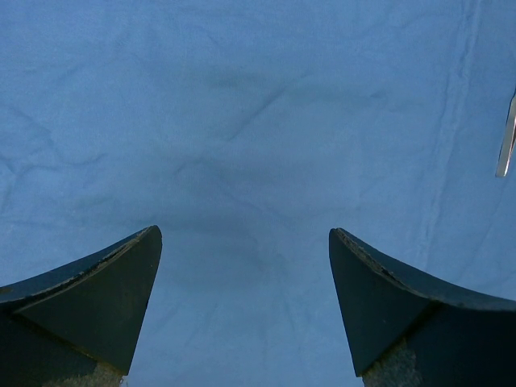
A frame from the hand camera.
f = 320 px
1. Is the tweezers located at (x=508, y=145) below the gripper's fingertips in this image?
no
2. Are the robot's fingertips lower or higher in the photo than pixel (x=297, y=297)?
higher
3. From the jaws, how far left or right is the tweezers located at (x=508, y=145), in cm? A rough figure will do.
right 27
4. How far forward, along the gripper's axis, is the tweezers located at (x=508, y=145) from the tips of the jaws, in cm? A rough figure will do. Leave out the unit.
18
